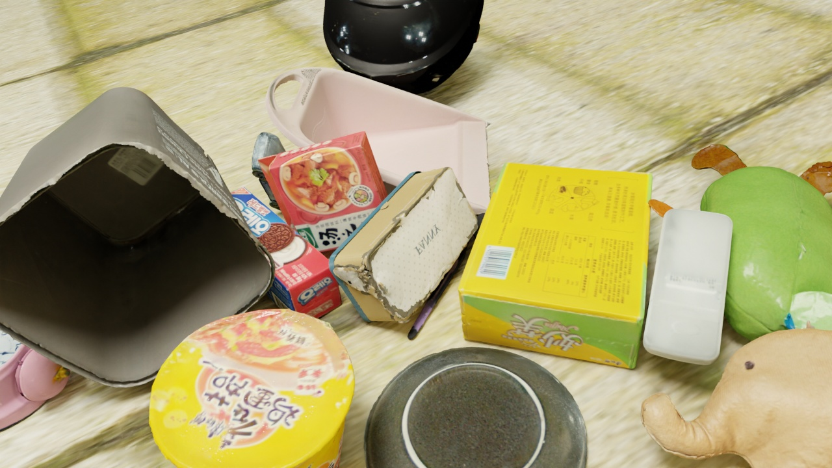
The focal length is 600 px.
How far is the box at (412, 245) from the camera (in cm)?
60.8
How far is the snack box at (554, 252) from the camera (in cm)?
58.5
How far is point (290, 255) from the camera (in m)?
0.626
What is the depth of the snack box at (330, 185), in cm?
64.8
